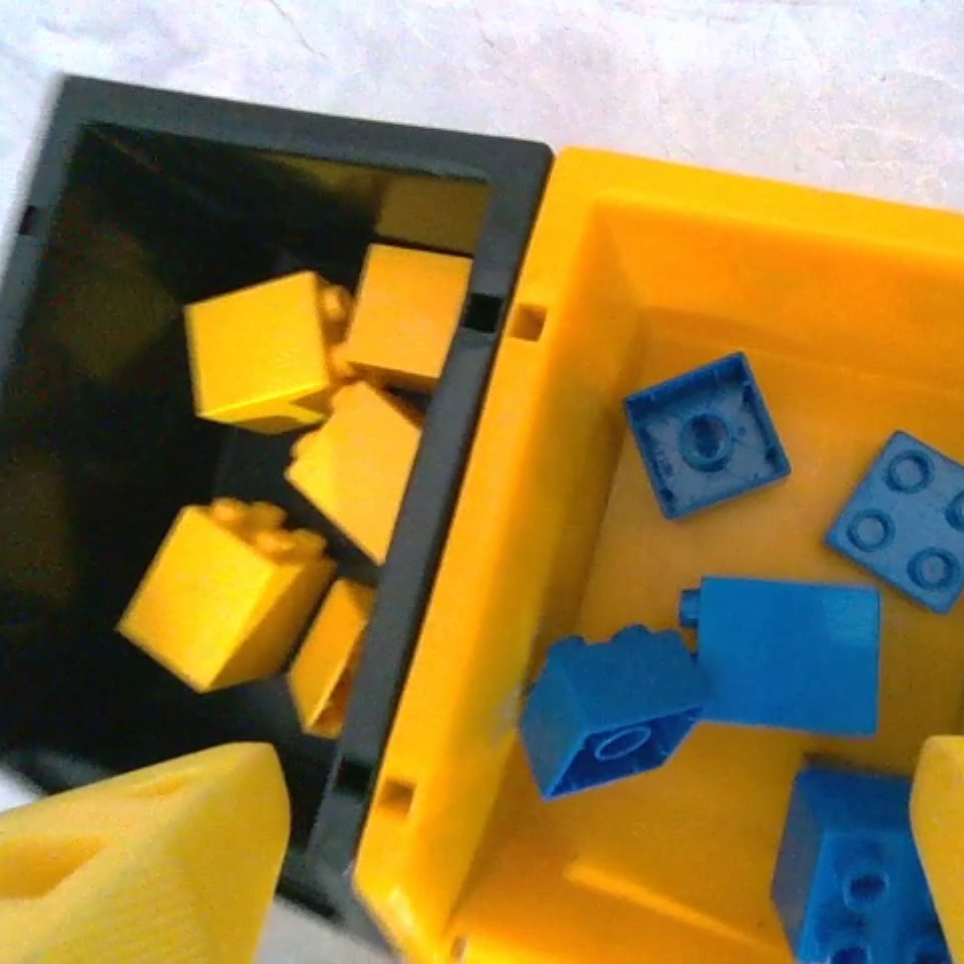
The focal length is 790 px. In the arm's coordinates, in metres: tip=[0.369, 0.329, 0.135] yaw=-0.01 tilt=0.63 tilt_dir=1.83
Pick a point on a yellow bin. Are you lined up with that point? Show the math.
Yellow bin: pixel (856, 219)
Where the gripper would land if lowered straight down: (660, 710)
Offset right in the image ≈ 0.039 m
Offset up in the image ≈ 0.085 m
Image right, in the arm's axes = (cos(yaw), sin(yaw)) = (cos(-0.01), sin(-0.01)) = (1.000, -0.010)
Image up, in the arm's axes = (-sin(yaw), cos(yaw)) = (0.010, 1.000)
Move = offset right × image right + offset up × image up = 0.039 × (1.000, -0.010) + 0.085 × (0.010, 1.000) = (0.040, 0.085) m
New position = tip + move = (0.369, 0.329) + (0.040, 0.085) = (0.409, 0.414) m
Length of the move = √(0.040² + 0.085²) = 0.094 m
Lined up (within 0.02 m)? 0.094 ≥ 0.02, so no
